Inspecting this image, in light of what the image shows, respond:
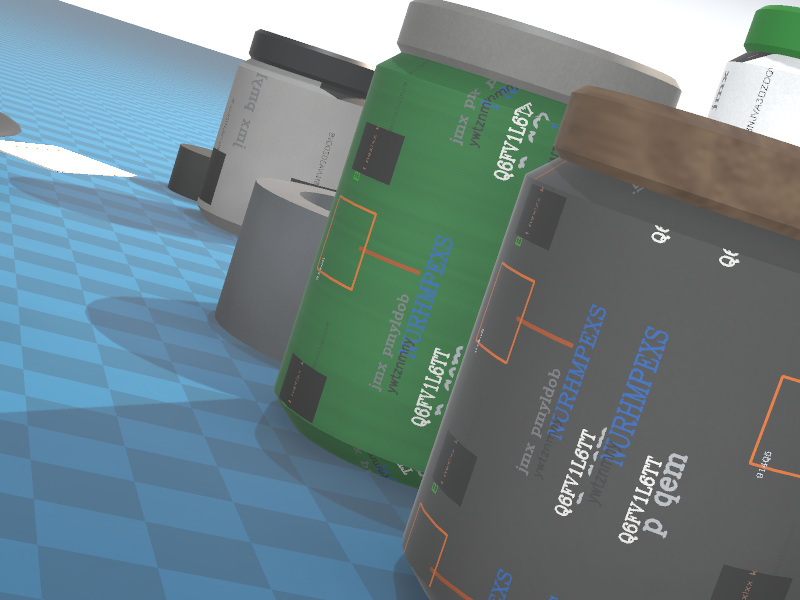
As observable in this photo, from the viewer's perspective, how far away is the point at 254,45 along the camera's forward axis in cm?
67.5

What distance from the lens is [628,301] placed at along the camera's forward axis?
0.239 m

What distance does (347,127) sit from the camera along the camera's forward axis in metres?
0.665

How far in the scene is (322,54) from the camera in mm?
655

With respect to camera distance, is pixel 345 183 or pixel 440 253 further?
pixel 345 183

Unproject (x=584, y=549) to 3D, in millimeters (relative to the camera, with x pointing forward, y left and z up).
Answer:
(242, -32, -43)

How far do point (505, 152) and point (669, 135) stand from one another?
9.1cm

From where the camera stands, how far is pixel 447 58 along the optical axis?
0.337m

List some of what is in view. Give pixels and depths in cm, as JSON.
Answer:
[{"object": "card", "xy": [59, 159], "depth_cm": 72.9}]

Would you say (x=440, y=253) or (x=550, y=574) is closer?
(x=550, y=574)

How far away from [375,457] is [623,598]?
0.364 ft

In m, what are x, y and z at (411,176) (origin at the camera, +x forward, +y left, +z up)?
(0.336, -0.003, 0.030)

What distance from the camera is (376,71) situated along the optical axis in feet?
1.176

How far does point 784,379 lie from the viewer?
0.235 m

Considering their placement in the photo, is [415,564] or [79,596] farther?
[415,564]

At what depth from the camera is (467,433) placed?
26.2cm

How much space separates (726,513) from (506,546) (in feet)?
0.129
